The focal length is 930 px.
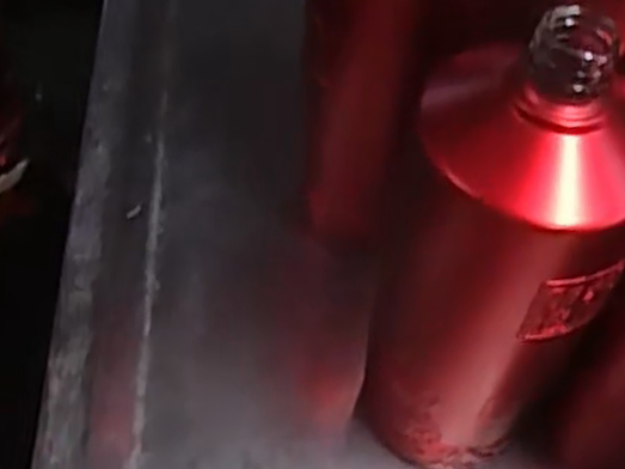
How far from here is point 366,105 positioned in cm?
45.4

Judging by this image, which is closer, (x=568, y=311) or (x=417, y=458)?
(x=568, y=311)

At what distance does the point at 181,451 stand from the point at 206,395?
1.21 inches

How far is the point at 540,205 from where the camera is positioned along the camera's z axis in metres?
0.274

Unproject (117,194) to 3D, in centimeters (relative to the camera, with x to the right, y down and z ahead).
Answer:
(-10.4, -2.1, 50.0)

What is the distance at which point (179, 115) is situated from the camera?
21.12 inches

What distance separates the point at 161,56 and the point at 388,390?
0.266 meters

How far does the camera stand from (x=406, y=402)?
372 millimetres

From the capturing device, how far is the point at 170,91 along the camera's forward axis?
54.2 centimetres

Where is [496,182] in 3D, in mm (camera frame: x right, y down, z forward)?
(54, -15, 276)

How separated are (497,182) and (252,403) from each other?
197 mm

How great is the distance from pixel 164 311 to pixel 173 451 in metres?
0.076

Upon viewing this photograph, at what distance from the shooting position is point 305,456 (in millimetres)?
413

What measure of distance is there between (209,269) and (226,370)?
5.9 centimetres

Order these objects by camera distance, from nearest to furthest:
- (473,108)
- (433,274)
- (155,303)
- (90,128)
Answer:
(473,108)
(433,274)
(155,303)
(90,128)

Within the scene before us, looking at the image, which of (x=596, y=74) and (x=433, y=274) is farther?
(x=433, y=274)

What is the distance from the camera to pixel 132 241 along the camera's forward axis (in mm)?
484

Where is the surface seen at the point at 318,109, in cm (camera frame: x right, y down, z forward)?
(0.3, -6.3, 47.0)

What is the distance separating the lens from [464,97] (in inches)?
12.03

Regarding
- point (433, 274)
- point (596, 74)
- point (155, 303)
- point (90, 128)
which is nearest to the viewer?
point (596, 74)

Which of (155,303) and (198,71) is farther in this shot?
(198,71)

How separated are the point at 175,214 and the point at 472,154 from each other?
0.244 meters

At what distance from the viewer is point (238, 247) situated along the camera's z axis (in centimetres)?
48.7
